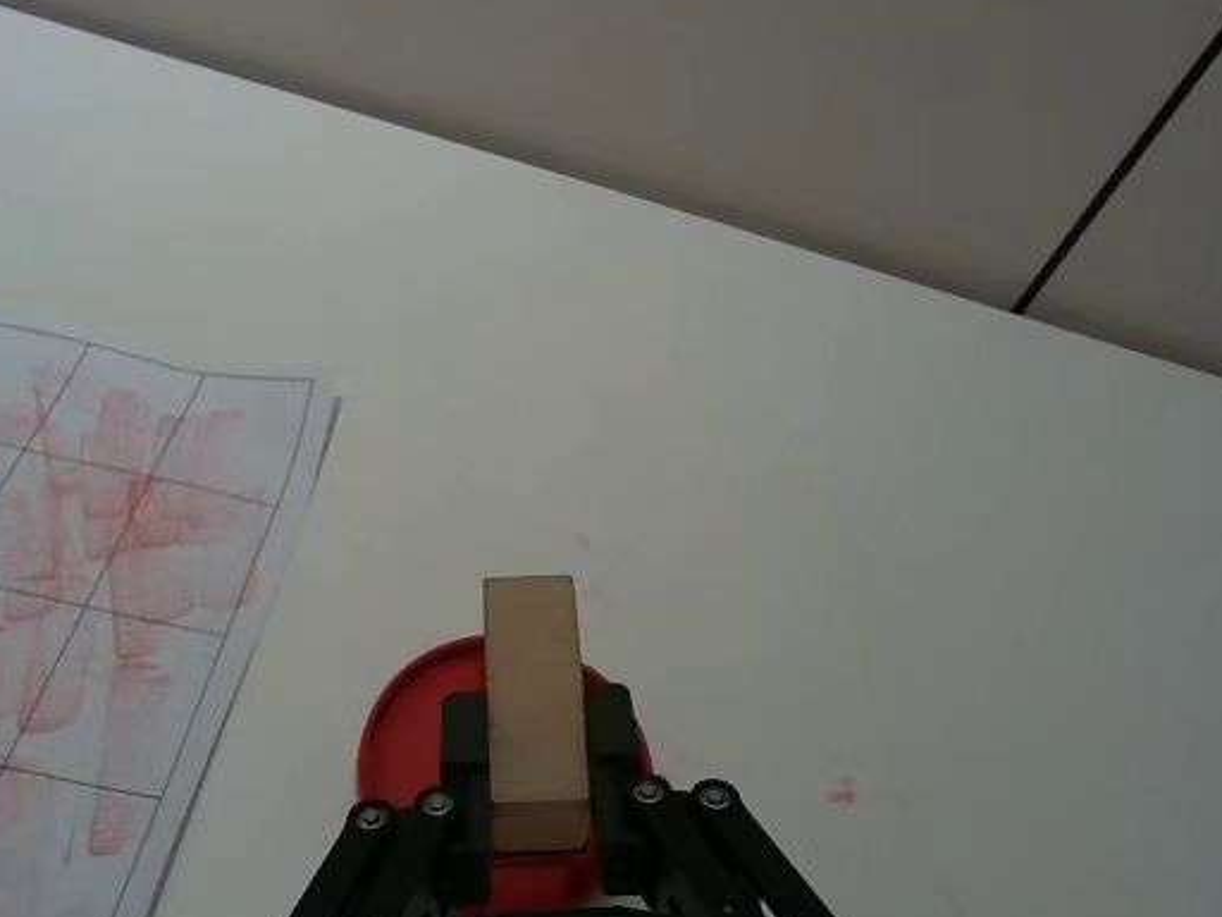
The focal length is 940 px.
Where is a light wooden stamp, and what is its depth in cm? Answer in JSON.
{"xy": [535, 703], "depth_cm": 16.8}
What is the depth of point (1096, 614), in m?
0.27
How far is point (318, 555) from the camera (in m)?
0.24
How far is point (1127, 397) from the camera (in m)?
0.32
